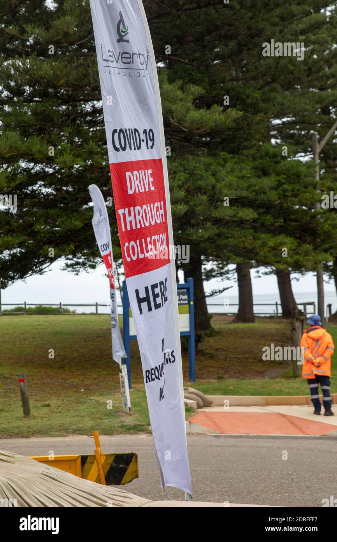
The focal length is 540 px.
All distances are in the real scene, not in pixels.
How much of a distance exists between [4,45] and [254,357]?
42.4ft

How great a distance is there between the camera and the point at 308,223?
17.4 metres

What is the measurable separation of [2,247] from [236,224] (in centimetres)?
706

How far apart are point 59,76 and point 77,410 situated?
28.3ft

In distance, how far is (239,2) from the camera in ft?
54.5

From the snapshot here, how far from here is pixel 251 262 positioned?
2367 cm

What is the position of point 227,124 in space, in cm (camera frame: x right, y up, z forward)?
(168, 415, 1536)

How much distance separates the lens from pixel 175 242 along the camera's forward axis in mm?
15883

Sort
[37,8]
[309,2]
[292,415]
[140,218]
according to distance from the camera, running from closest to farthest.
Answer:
[140,218] < [292,415] < [37,8] < [309,2]

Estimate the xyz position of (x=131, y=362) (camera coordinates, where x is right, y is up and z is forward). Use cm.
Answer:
(-125, -308, 1812)

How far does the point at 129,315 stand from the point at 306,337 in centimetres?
417

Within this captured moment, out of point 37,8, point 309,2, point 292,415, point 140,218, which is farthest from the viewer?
point 309,2

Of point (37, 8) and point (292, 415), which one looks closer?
point (292, 415)

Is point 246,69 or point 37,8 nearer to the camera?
point 37,8

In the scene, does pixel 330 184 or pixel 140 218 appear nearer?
pixel 140 218

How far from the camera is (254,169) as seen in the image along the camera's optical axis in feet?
55.5

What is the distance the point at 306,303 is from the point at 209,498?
11449mm

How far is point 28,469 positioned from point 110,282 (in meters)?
8.37

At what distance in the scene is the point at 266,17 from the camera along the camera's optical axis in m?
16.8

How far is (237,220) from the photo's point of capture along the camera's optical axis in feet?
54.0

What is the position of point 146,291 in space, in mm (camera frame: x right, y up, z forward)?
(-177, -171, 4422)

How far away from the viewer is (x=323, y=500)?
610cm

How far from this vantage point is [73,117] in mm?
15852
